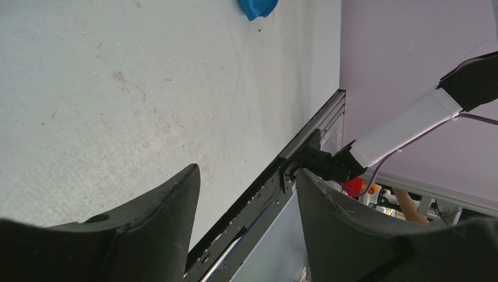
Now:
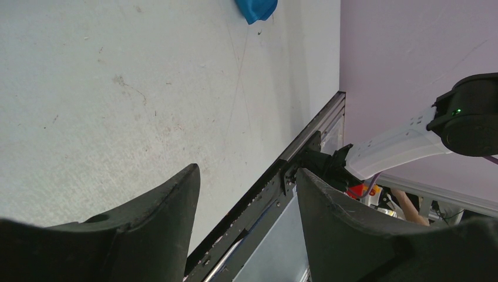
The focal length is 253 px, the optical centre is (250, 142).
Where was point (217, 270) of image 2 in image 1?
[216, 268]
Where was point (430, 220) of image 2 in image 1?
[429, 219]
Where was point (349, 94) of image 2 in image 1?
[349, 92]
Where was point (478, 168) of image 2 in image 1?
[477, 167]
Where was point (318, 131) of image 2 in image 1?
[317, 129]
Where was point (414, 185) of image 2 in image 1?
[413, 184]
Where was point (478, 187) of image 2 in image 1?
[476, 186]
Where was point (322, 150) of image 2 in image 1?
[322, 148]
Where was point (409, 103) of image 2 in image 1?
[409, 101]
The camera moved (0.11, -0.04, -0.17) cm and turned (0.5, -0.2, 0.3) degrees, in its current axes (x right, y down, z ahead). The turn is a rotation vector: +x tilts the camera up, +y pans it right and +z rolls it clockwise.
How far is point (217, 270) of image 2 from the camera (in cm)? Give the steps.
In image 1: (216, 268)
Lens distortion: small
Corrected for the turn = (216, 268) rotated by (-0.5, 0.2, -0.3) degrees = (217, 271)
Parallax in y = 271 - 270 = 1 px, too small to triangulate
Depth by eye: about 43.9 cm
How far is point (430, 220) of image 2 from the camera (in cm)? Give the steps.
In image 1: (429, 219)
Lens distortion: small
Corrected for the turn = (429, 219) rotated by (-0.5, 0.2, -0.3) degrees = (431, 221)
Parallax in x = 431 - 430 = 1 px, too small to triangulate
Depth by eye: about 99.9 cm
